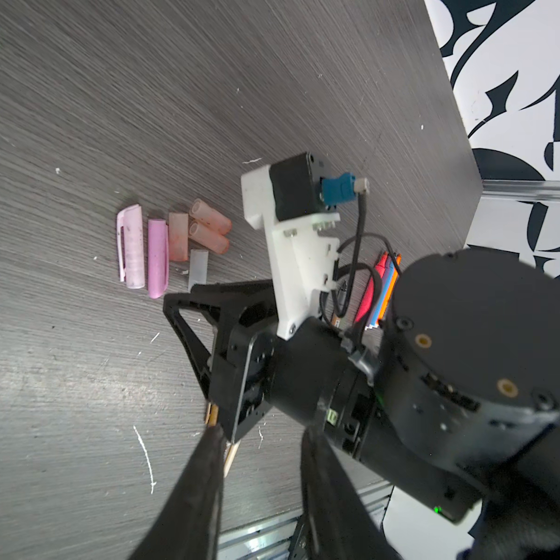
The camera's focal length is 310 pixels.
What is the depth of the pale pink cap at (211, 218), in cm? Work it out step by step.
Actual span ≈ 3.8 cm
Edges: (192, 205), (229, 230)
Span in the image = √((229 − 192)² + (230 − 205)²) = 45 px
Depth = focal length × actual span / span in the image = 310 × 3.8 / 45 = 26.2 cm
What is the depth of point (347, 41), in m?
0.356
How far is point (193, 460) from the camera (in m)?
0.077
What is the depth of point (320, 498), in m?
0.068
